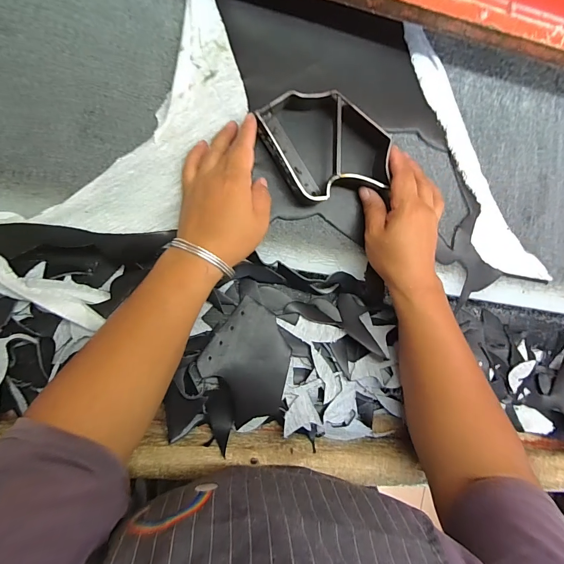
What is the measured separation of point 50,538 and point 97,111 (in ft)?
1.17

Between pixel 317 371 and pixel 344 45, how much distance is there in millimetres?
367

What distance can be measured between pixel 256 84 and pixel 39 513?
0.41 m

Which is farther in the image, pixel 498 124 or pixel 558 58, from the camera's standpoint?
pixel 498 124

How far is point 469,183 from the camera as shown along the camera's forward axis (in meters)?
0.42

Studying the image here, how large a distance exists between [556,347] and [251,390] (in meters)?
0.42

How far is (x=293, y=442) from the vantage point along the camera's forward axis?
38.3 centimetres

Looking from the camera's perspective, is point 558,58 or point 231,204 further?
point 558,58

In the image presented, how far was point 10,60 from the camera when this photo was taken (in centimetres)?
33.0

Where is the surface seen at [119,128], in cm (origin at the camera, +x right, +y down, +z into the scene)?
(-16.4, -15.5, 35.0)

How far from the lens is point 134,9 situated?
1.135 feet

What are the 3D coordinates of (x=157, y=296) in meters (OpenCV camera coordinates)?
(-0.105, 0.012, 0.290)

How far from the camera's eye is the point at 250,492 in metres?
0.25

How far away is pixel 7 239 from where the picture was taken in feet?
1.10

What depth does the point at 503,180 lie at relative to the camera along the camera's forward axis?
0.42 m

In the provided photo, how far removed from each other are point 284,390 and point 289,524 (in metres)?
0.18

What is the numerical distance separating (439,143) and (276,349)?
0.31 meters

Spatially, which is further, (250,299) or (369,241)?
(250,299)

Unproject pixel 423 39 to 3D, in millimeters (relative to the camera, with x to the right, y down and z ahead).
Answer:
(161, -274, 392)

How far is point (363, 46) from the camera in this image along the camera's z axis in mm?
386

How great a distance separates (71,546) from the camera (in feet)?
0.69

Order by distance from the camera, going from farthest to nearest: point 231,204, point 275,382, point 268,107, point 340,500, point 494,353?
point 494,353, point 275,382, point 268,107, point 231,204, point 340,500

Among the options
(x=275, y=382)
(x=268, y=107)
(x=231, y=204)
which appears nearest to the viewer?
(x=231, y=204)
